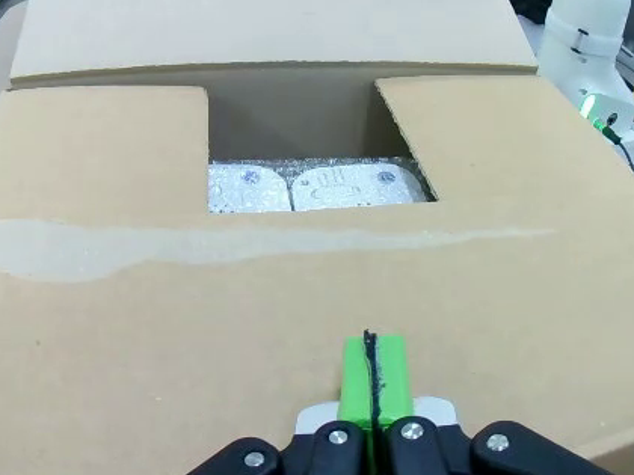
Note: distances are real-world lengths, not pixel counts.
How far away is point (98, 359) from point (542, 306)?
0.512 feet

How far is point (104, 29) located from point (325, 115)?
0.489 ft

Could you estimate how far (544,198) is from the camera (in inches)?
9.43

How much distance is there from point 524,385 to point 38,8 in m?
0.342

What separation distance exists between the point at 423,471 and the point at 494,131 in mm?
229

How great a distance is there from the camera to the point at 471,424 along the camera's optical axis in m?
0.155

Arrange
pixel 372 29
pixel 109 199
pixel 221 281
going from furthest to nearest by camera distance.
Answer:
pixel 372 29 > pixel 109 199 > pixel 221 281

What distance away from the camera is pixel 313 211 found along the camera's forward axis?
0.218 metres

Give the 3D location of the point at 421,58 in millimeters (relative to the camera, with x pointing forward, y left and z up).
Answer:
(326, -66, 112)

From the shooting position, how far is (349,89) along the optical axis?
1.081ft

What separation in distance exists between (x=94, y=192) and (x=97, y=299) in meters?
0.062

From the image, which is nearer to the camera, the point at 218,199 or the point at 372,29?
the point at 218,199

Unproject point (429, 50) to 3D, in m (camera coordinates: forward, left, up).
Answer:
(0.330, -0.072, 0.119)

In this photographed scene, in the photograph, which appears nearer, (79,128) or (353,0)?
(79,128)

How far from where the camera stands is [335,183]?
0.935ft

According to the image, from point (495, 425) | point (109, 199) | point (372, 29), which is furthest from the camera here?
point (372, 29)

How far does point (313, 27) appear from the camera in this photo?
12.65 inches

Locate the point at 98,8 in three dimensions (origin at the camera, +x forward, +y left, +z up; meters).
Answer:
(0.305, 0.138, 0.143)

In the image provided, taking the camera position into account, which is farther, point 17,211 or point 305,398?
point 17,211

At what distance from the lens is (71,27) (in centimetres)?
29.6

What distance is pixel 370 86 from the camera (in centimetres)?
33.1

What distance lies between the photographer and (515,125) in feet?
0.953

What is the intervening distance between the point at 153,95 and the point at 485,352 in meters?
0.218
